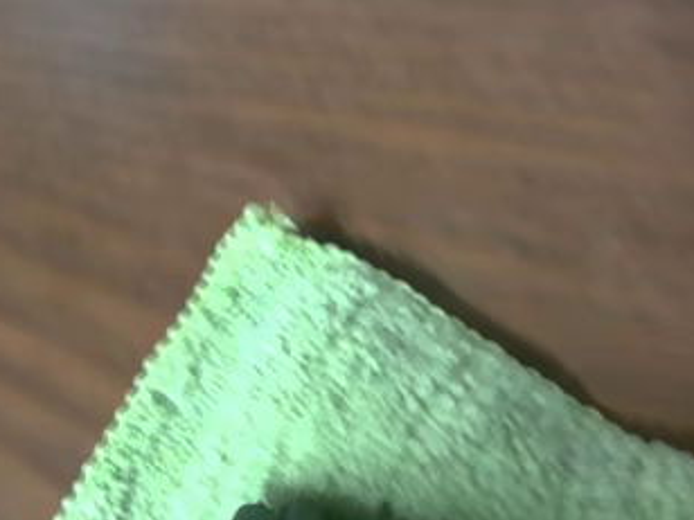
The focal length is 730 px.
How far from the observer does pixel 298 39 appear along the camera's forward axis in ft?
0.429

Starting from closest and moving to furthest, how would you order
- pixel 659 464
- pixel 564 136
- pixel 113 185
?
pixel 659 464 < pixel 564 136 < pixel 113 185

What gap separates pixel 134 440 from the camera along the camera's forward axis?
4.27 inches

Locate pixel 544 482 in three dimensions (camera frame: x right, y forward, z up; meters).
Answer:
(0.024, 0.090, -0.027)

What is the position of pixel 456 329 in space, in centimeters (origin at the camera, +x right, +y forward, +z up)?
(1.5, 10.1, -1.0)

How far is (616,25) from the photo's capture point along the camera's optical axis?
0.114m

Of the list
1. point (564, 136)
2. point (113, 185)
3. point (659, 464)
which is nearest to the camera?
point (659, 464)

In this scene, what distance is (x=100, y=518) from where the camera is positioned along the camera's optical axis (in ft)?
0.345

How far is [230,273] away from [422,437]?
39 mm

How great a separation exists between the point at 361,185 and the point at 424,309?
0.024m

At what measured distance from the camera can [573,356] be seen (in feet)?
0.319

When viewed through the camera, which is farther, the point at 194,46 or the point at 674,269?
the point at 194,46

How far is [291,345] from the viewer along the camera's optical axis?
10.7 centimetres

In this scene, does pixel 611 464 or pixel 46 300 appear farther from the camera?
pixel 46 300

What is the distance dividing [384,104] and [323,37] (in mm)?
19

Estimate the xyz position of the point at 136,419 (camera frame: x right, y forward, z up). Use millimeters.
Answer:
(-33, 109, -25)

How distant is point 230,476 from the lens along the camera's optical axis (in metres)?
0.103

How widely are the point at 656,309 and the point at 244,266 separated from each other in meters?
0.058

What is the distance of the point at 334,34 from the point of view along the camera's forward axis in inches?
5.07

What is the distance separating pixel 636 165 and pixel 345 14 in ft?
0.183

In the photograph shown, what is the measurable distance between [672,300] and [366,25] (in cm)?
6.6

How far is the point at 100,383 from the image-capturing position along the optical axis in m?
0.116

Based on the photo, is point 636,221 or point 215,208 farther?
point 215,208
